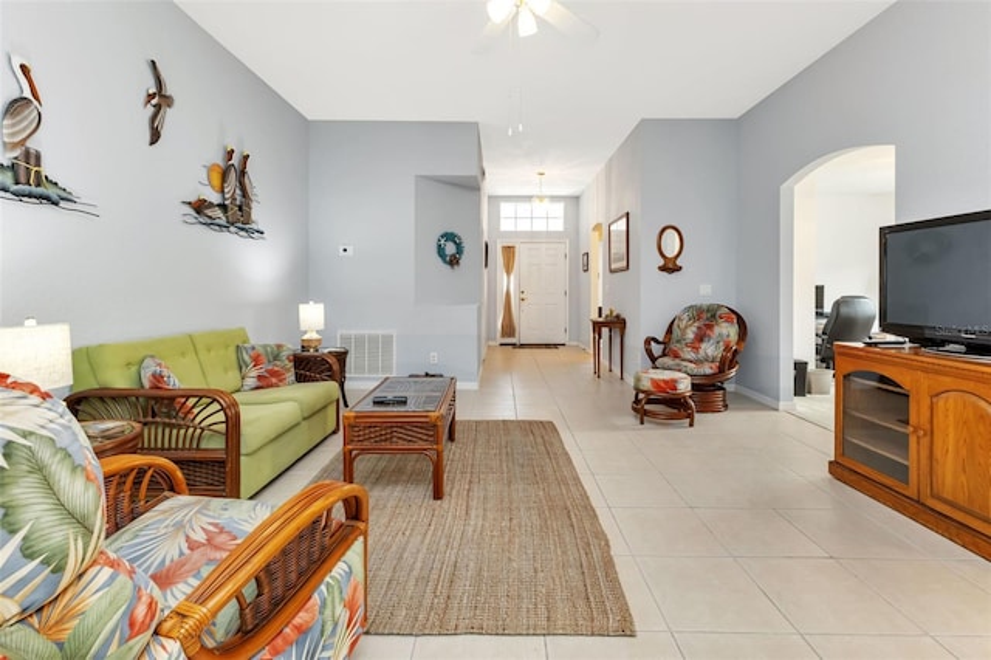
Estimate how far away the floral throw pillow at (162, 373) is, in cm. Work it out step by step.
Edge pixels: (140, 382), (180, 382)
True size ≈ 20.5 cm
Size in pixels = 180 − 140 = 40 px
Focal length ≈ 510 px
Depth = focal length × true size ÷ size in pixels = 510 × 20.5 ÷ 40 = 261.4 cm
